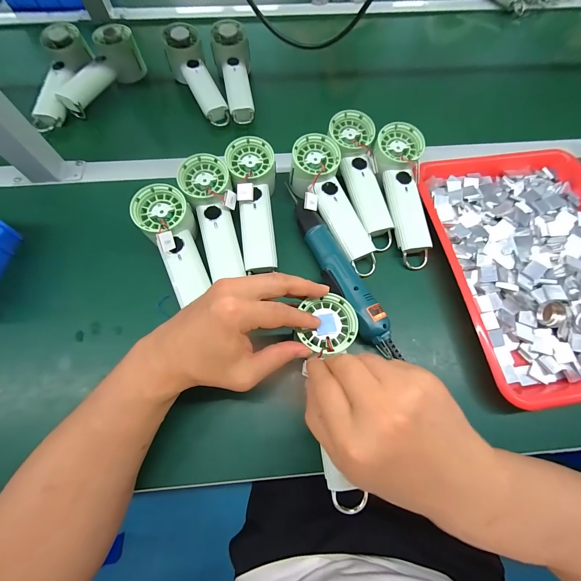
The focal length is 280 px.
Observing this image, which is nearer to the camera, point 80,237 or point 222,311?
point 222,311

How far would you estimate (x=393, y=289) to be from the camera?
36.2 cm

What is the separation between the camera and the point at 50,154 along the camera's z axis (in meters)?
0.390

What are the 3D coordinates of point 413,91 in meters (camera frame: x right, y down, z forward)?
(0.529, -0.860, 1.188)

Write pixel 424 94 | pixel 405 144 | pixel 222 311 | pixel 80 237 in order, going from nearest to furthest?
1. pixel 222 311
2. pixel 405 144
3. pixel 80 237
4. pixel 424 94

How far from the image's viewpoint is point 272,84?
3.518 feet

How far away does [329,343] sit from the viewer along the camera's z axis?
0.892 ft

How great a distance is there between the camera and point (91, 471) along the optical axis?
0.210 meters

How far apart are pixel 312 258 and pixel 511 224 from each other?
0.268 metres

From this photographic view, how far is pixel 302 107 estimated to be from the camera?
1.193 m

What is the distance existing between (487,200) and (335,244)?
23.8cm

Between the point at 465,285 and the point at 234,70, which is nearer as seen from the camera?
the point at 465,285

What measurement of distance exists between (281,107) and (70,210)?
3.298 feet

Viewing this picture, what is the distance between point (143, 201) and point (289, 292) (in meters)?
0.218

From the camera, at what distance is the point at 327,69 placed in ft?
3.715

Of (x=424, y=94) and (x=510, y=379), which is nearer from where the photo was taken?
(x=510, y=379)

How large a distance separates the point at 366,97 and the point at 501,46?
19.12 inches

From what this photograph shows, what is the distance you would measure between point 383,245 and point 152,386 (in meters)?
0.314

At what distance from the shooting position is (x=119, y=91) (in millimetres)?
517

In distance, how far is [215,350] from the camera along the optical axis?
20.9 centimetres

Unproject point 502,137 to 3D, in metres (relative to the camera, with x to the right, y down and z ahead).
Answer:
(0.986, -0.708, 1.278)

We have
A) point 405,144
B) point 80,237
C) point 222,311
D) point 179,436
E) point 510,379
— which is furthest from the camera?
point 80,237

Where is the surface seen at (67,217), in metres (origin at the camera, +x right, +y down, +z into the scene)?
(-0.331, -0.108, 0.409)
